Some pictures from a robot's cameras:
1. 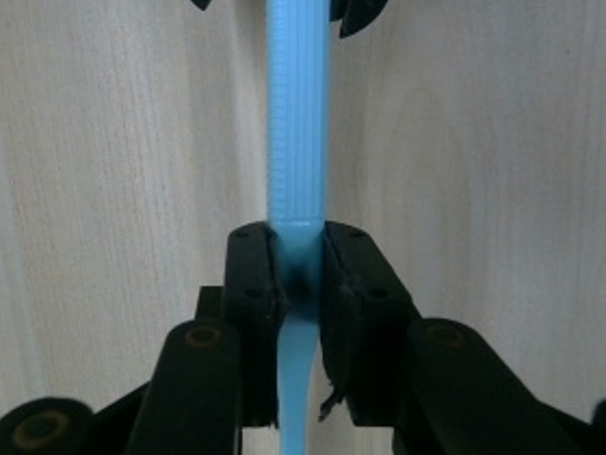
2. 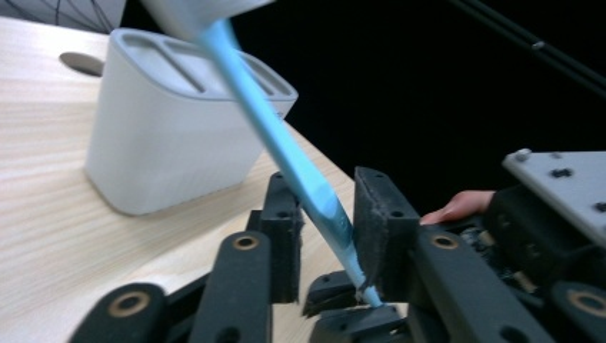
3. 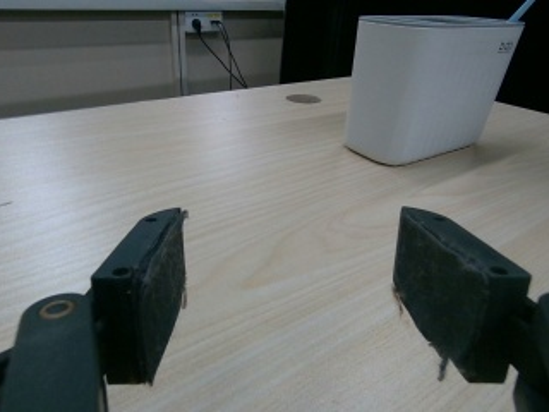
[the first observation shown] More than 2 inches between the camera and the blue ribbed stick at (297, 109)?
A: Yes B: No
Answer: A
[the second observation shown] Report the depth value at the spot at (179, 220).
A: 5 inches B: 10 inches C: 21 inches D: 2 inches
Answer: B
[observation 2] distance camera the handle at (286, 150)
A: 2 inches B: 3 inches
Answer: B
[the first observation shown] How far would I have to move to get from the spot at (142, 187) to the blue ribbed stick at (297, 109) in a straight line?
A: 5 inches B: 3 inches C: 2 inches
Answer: B
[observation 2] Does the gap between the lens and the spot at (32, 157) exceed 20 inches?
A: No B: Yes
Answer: A
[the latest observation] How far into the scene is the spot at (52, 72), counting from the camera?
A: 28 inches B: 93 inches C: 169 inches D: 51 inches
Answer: D
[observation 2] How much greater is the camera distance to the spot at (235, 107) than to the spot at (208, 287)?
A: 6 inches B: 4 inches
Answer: A
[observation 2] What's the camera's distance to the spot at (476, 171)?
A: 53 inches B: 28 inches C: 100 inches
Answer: B
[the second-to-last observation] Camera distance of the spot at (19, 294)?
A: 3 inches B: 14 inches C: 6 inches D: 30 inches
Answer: C
